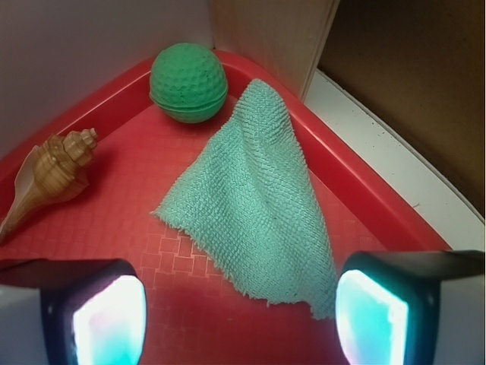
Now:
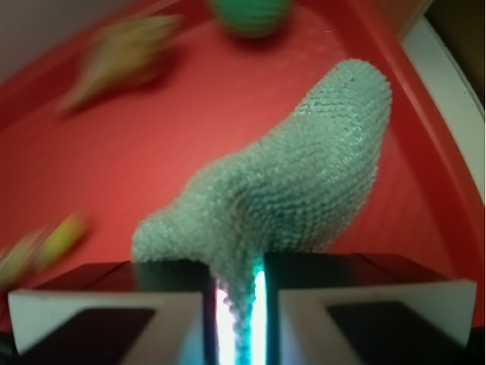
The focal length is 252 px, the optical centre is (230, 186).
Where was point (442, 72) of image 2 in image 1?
[347, 112]
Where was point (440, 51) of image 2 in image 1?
[340, 94]
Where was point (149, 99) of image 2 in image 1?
[83, 211]
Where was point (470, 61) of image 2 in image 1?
[369, 95]
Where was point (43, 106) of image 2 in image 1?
out of view
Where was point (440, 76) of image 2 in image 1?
[347, 116]
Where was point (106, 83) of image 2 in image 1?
[33, 207]
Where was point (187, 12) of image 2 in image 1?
[102, 120]
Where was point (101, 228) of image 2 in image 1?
out of view
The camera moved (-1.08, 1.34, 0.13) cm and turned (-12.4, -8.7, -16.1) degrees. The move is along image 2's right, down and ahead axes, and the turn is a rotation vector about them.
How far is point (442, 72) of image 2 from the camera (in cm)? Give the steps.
Match in image 1: (347, 112)
Lens distortion: too large to triangulate
Estimated depth ~ 13.3 cm
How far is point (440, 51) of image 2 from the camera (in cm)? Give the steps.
Match in image 1: (340, 94)
Lens distortion: too large to triangulate
Estimated depth ~ 13.5 cm
